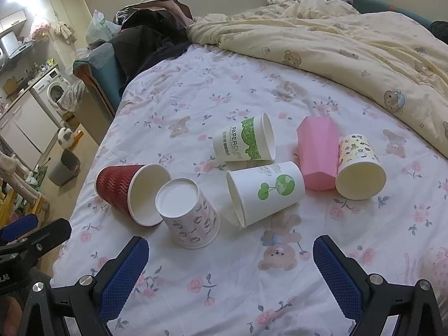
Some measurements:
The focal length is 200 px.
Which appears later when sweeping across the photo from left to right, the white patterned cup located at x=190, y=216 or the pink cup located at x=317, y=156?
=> the pink cup
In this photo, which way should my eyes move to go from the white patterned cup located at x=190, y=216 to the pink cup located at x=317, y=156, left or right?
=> right
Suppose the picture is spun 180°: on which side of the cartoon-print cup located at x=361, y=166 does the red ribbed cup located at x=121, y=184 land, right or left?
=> right
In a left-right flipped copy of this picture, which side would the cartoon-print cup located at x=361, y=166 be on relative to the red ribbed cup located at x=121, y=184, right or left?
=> left
